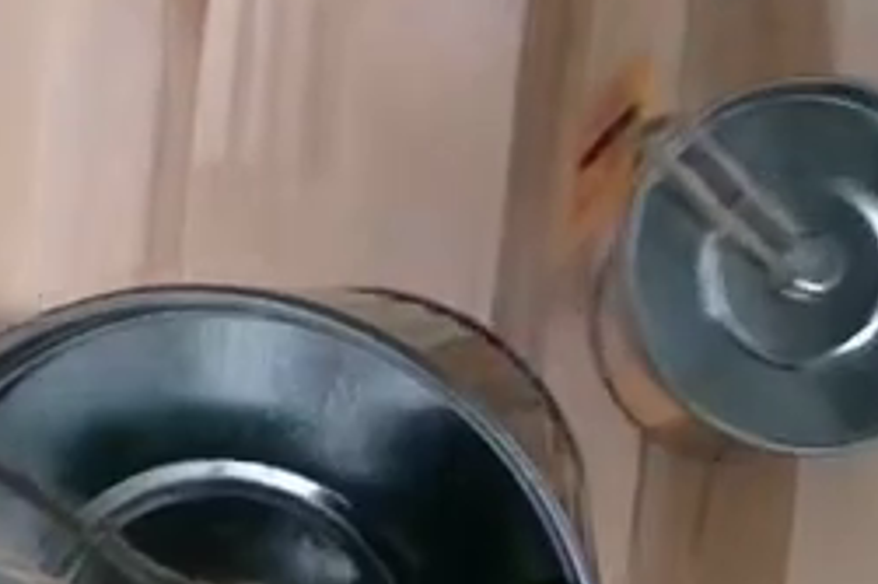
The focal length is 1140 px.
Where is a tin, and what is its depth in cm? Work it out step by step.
Pixel: (785, 347)
Opposite edges: (795, 82), (795, 452)
Size in the image = 452 - 82 = 370 px
Physical size ≈ 7.3 cm
Distance = focal length · physical size / size in the image = 1140 · 7.3 / 370 = 22.5 cm
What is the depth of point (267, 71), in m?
0.313
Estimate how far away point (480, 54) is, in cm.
31.2
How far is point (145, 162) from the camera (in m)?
0.313
